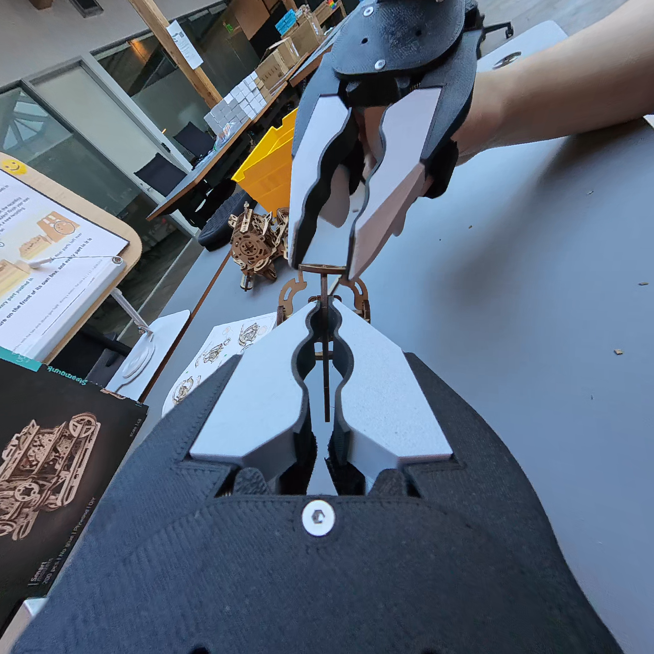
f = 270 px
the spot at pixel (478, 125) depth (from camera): 19.3 cm
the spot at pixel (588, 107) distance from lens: 20.8 cm
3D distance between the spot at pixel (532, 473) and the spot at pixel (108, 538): 17.1 cm
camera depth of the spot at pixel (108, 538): 5.1 cm
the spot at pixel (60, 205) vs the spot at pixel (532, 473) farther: the spot at pixel (60, 205)
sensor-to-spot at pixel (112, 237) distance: 42.7 cm
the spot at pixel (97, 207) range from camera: 43.2 cm
